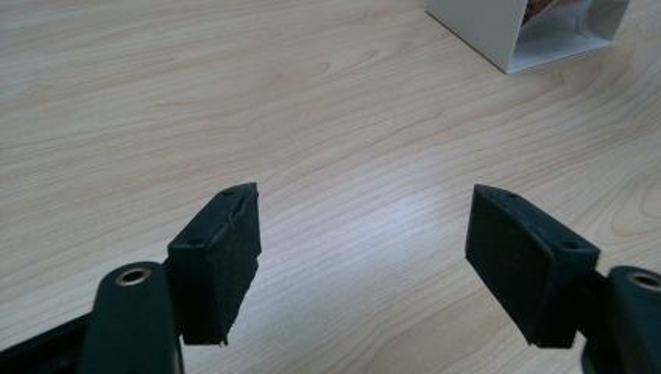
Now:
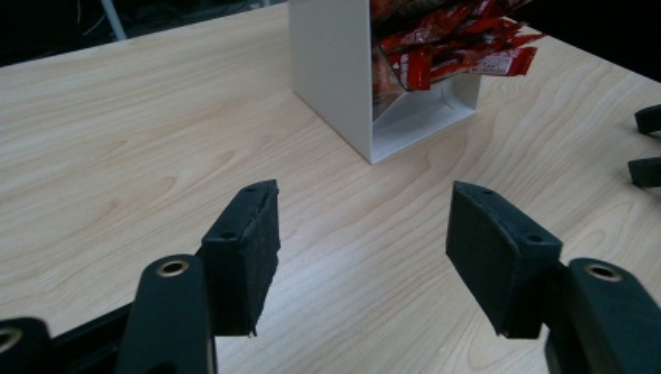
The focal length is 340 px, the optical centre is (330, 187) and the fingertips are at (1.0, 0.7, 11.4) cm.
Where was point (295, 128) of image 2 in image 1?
[431, 39]
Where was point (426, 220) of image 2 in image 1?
[561, 123]
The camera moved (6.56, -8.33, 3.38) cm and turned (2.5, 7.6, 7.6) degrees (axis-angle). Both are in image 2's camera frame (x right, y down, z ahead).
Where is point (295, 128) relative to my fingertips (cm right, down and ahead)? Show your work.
Match in image 1: (431, 39)
Lens distortion: small
Without the rotation = (431, 39) rotated by (-2.5, -7.6, -7.6) degrees = (364, 51)
Shift in y = 51 - 128 = -77 px
Pixels from centre = 51 - 187 = -136 px
Depth = (focal length × move down - pixels from centre × move ahead) / shift = (340 × (-8.33) - (-136) × 3.38) / (-77) = (-2832.2 - (-459.68)) / (-77) = -2372.52 / (-77) = 30.8 cm
Right of the camera = (x - centre x) × depth / focal length = (295 - 330) × 30.8 / 340 = -3.2 cm
Down from the camera = (y - centre y) × depth / focal length = (128 - 187) × 30.8 / 340 = -5.3 cm
Offset = (right, down, depth) - fingertips = (-3.2, -5.3, 30.8) - (1.0, 0.7, 11.4) = (-4.2, -6.0, 19.4) cm
Between the fingers? no
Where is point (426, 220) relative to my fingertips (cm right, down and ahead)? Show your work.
Match in image 1: (561, 123)
Lens distortion: small
Without the rotation = (561, 123) rotated by (-2.5, -7.6, -7.6) degrees = (490, 118)
Shift in y = 118 - 220 = -102 px
Pixels from centre = 118 - 187 = -69 px
Depth = (focal length × move down - pixels from centre × move ahead) / shift = (340 × (-8.33) - (-69) × 3.38) / (-102) = (-2832.2 - (-233.22)) / (-102) = -2598.98 / (-102) = 25.5 cm
Right of the camera = (x - centre x) × depth / focal length = (426 - 330) × 25.5 / 340 = 7.2 cm
Down from the camera = (y - centre y) × depth / focal length = (220 - 187) × 25.5 / 340 = 2.5 cm
Offset = (right, down, depth) - fingertips = (7.2, 2.5, 25.5) - (1.0, 0.7, 11.4) = (6.2, 1.8, 14.1) cm
Between the fingers? no
